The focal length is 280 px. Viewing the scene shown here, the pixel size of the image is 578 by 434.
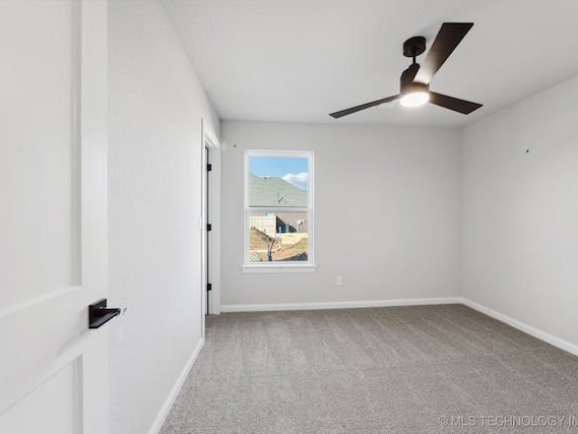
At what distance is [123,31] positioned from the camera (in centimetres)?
131

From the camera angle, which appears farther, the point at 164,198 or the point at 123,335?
the point at 164,198

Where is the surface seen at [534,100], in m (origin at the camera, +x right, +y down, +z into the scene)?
(2.65, -1.26, 2.93)

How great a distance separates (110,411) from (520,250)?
154 inches

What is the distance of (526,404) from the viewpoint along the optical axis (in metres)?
1.87

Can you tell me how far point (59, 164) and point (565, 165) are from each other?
3796 millimetres

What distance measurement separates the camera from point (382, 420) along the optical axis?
1.76 m

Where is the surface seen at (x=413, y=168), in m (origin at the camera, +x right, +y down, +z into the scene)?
(1.82, -0.71, 4.00)

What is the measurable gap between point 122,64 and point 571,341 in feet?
13.5

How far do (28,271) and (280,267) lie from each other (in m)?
3.26

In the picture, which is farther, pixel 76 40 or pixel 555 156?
pixel 555 156

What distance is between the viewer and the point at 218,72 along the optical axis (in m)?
2.54

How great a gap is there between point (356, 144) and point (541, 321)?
9.58ft

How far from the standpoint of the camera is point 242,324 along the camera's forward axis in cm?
332

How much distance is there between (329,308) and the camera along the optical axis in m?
3.86

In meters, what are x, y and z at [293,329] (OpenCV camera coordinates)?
(0.05, 1.27, 3.16)

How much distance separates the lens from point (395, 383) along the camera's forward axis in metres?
2.13

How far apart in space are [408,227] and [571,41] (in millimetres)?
2482

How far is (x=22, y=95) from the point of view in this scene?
629mm

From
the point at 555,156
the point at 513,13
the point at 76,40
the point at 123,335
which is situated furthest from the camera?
the point at 555,156

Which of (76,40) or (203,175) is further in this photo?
(203,175)

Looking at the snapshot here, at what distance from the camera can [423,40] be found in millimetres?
1982

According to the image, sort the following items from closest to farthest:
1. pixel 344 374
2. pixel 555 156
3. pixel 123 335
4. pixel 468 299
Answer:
pixel 123 335 → pixel 344 374 → pixel 555 156 → pixel 468 299
